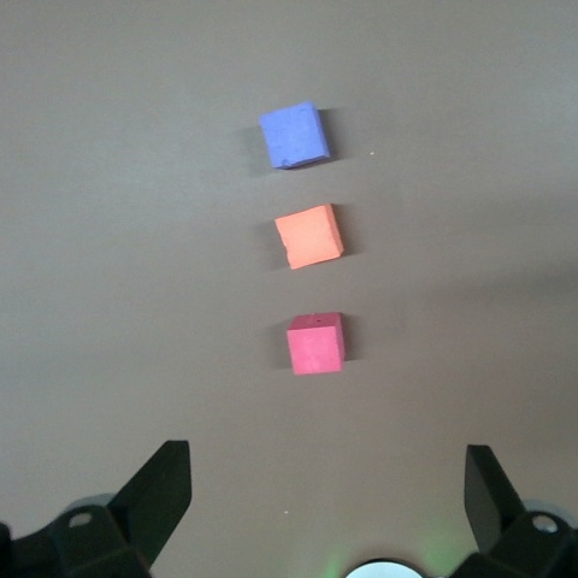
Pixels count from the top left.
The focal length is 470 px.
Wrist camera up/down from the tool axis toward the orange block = Up.
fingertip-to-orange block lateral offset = Left: 0.047 m.
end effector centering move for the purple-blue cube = Left: 0.061 m, up: 0.211 m.
